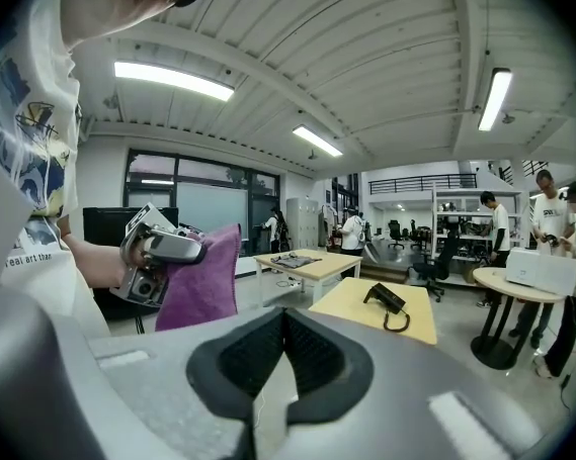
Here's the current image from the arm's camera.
Input: How far apart, point to point, are the point at (380, 126) and the point at (199, 165) (m)? Tell me briefly.
Output: 3.12 m or so.
Input: Which one is deeper in the image, the point at (199, 165) or the point at (380, 126)? Tell me briefly.
Output: Looks like the point at (199, 165).
Input: Need depth of the point at (376, 322) from the camera. Use m. Answer in a sentence.
Output: It's 0.52 m away.
